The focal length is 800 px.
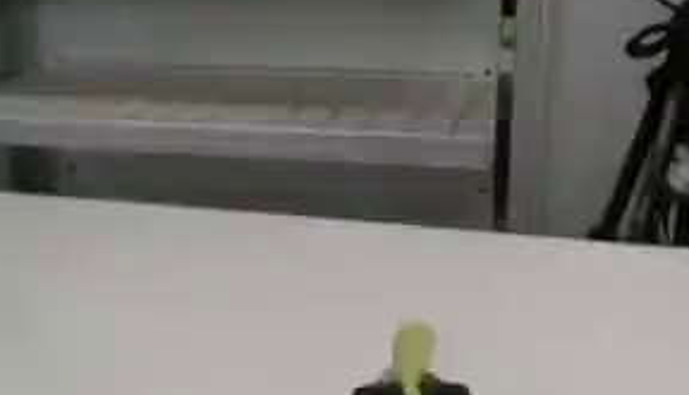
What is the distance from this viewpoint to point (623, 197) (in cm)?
124.8

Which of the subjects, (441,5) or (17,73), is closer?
(441,5)

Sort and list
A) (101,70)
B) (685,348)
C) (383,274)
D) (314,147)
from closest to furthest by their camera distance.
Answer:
1. (685,348)
2. (383,274)
3. (314,147)
4. (101,70)

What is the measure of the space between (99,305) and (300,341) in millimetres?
120

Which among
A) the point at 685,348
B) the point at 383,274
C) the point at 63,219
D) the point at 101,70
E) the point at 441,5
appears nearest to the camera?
the point at 685,348

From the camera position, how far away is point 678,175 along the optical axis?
3.166 feet

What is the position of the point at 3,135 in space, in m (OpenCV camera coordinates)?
(-0.482, -0.087, 1.156)

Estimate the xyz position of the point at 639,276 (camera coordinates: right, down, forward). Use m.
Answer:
(0.168, 0.045, 0.438)

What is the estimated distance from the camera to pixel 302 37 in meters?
1.368

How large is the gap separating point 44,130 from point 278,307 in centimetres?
82.4

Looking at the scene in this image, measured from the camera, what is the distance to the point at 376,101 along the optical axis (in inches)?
46.31

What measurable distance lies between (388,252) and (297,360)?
12.9cm

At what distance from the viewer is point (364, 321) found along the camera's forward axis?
402 millimetres

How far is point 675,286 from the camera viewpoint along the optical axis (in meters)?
0.427

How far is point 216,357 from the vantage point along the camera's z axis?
37.6 cm

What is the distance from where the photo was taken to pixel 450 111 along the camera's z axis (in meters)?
1.117

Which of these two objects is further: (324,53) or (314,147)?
(324,53)

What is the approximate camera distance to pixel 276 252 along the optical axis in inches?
19.23

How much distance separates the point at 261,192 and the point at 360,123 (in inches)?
16.79

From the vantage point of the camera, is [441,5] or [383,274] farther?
[441,5]

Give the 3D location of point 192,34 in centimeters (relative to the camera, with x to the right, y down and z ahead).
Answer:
(-26.5, -28.4, 142.5)

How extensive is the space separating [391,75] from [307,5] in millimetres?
183

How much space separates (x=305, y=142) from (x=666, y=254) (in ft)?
2.017
